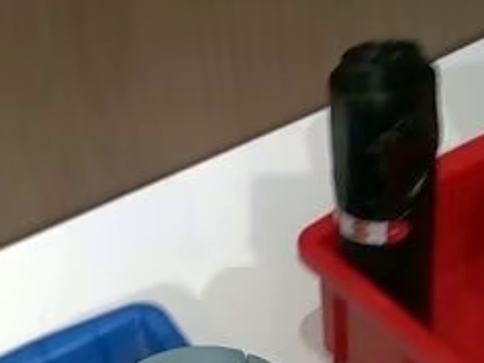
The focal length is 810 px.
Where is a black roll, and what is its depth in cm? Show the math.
Pixel: (382, 80)
Edges: (336, 185), (434, 179)
Size in pixels = √((434 − 336)² + (185 − 179)²) = 98 px
Actual size ≈ 3.8 cm
Depth = focal length × actual size / size in pixels = 810 × 3.8 / 98 = 31.4 cm
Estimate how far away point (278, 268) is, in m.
0.460
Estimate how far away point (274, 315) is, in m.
0.432
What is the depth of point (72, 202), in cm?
52.1
